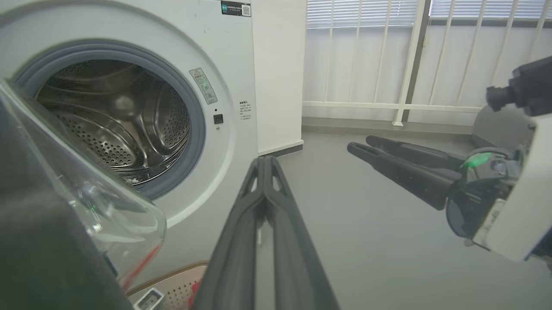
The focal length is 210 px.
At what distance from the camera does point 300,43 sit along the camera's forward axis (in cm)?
121.8

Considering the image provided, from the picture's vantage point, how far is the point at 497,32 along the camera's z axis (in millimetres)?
1232

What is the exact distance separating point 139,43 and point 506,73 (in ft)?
6.681

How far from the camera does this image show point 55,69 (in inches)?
13.27

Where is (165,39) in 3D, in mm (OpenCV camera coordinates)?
(-210, -214, 405)

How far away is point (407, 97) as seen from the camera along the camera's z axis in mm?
1556

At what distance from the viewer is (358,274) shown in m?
0.642

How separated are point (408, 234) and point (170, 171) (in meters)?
0.848

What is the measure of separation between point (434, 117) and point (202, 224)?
5.902ft

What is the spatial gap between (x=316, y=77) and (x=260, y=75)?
2.390 ft

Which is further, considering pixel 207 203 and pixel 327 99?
pixel 327 99

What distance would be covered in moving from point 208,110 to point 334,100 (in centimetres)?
146.3

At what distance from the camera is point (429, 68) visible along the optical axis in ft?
4.702

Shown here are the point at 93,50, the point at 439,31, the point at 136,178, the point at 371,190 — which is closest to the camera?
the point at 93,50

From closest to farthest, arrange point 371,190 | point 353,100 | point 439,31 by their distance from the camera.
point 371,190 < point 439,31 < point 353,100

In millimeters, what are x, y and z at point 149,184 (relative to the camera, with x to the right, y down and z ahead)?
(-288, 84, 490)

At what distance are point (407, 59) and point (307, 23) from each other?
0.747 meters

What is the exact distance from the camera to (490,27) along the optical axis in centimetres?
123.2

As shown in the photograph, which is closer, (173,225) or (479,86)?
(173,225)

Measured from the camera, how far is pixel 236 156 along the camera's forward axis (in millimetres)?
561

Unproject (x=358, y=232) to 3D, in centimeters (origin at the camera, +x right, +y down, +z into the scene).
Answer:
(32.2, 31.9, 79.9)

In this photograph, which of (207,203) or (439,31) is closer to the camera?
(207,203)

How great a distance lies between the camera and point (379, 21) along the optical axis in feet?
4.579
